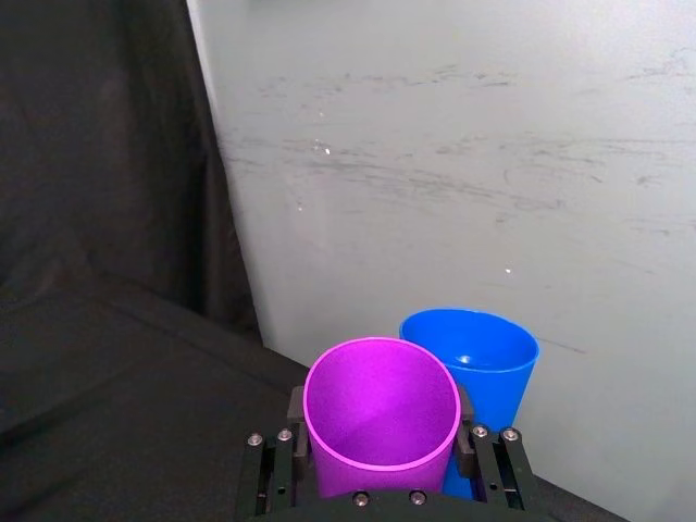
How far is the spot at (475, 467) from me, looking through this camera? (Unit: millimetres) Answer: 137 millimetres
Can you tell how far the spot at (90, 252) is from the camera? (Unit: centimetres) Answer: 74.4 centimetres
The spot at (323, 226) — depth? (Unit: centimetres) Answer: 78.7 centimetres
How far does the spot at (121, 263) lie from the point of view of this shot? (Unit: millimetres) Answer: 781 millimetres
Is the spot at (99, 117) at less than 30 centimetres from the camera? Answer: Nope
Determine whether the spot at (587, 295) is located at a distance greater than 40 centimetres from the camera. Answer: Yep
